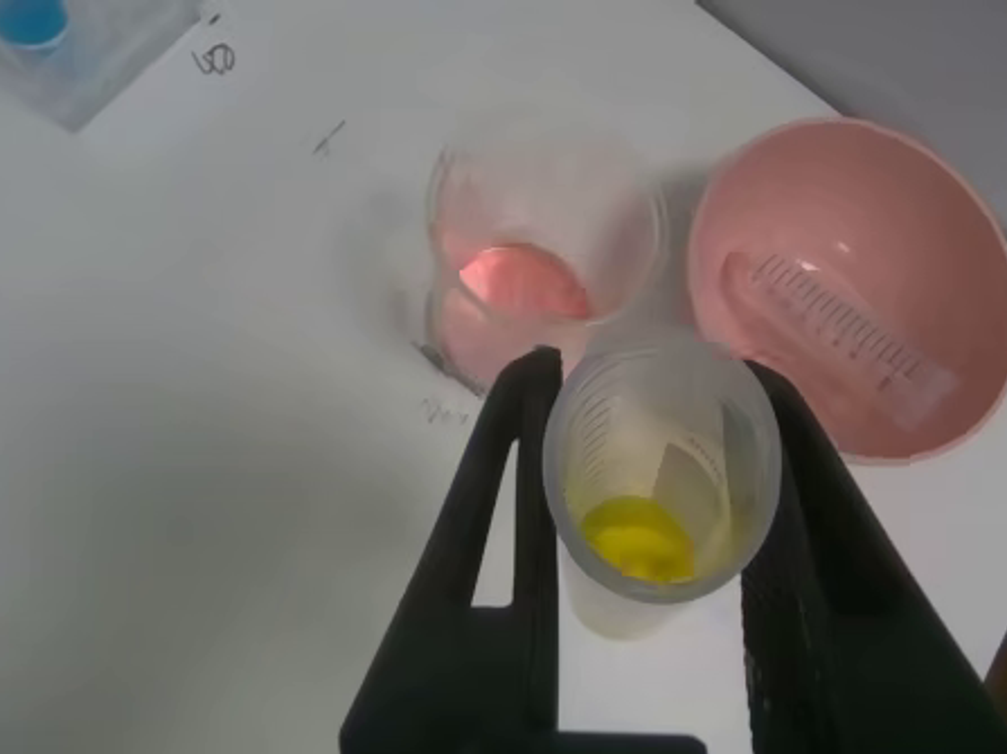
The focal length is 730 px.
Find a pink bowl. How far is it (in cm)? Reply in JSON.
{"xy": [834, 194], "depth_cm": 34.0}
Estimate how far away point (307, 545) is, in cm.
30.2
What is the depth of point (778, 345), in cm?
34.8
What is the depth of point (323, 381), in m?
0.32
